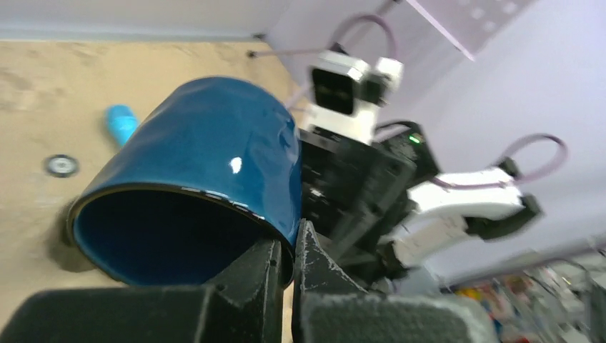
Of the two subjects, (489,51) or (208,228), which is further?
(489,51)

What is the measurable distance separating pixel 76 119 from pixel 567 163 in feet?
3.41

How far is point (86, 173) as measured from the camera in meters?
0.48

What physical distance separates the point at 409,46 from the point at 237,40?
1.668 feet

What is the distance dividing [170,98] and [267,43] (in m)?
0.98

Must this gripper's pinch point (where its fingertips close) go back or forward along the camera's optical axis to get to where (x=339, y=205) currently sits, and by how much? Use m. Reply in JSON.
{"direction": "forward", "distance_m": 0.090}

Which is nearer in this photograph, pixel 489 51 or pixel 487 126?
pixel 489 51

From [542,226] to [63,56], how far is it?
45.29 inches

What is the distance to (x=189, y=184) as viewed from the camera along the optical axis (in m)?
0.10

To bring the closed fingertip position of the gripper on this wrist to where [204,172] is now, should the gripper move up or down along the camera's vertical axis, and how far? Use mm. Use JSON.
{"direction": "up", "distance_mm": 25}

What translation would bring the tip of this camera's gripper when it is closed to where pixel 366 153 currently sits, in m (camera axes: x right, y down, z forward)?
(0.052, -0.039, 0.083)

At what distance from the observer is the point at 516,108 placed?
0.74 meters

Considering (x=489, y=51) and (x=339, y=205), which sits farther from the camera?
(x=489, y=51)

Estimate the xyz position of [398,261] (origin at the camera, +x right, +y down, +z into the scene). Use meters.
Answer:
(0.206, 0.199, 0.696)

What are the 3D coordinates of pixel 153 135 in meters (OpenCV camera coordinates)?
(-0.059, -0.015, 0.117)

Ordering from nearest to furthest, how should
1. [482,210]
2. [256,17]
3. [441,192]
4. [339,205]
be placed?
[339,205]
[441,192]
[482,210]
[256,17]

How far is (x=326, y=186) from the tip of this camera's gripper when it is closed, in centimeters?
9.7

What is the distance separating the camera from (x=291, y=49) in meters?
1.03

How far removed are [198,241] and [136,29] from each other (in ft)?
2.35

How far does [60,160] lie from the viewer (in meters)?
0.47

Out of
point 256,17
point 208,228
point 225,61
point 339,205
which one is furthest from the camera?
point 256,17

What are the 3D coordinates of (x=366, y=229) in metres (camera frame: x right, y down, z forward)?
(0.044, 0.042, 0.234)

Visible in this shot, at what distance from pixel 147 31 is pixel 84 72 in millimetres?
209

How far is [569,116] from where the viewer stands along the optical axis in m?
0.70

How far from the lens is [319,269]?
0.278ft

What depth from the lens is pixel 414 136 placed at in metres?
0.30

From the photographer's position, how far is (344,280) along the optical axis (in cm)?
7.9
